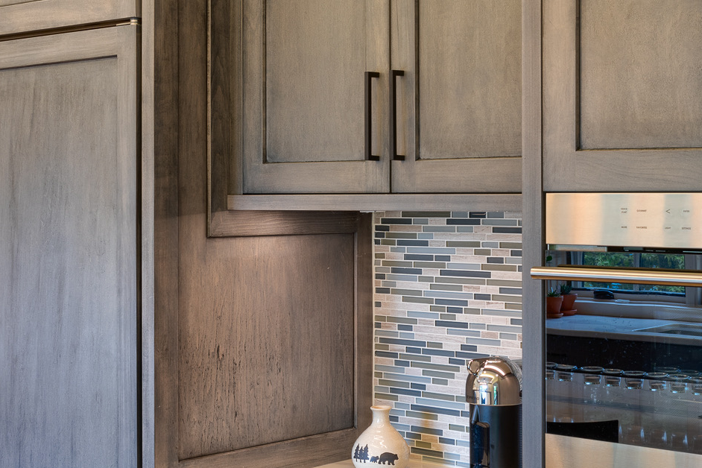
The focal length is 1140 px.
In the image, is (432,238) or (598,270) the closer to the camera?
(598,270)

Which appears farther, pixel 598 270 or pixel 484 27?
pixel 484 27

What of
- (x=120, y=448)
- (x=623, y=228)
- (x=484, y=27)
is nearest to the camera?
(x=623, y=228)

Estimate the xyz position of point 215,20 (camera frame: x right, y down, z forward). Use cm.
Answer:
(-27, -43, 232)

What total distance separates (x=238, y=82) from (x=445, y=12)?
1.69ft

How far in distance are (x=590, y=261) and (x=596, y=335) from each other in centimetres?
11

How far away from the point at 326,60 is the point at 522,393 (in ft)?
2.48

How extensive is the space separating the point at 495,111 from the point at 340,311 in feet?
2.65

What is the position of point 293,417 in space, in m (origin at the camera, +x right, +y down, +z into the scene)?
(-0.12, 0.40, 2.52)

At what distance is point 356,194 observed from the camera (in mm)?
2143

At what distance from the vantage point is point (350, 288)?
2.61 m

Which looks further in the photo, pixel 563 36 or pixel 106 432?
pixel 106 432

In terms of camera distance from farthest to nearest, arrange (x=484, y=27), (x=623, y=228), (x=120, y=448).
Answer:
(x=120, y=448) → (x=484, y=27) → (x=623, y=228)

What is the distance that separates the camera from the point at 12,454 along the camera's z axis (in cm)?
254

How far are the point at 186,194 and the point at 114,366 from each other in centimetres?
37

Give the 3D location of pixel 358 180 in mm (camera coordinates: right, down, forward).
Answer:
(14, -100, 2140)

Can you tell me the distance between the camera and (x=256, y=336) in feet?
7.95

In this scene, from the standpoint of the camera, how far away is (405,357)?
2609mm

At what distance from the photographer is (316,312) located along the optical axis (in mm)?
2555

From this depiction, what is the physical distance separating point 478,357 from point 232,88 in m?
0.74

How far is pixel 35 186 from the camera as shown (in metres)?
2.46

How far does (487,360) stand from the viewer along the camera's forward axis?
2.20 metres

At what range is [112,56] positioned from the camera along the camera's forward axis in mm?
2292
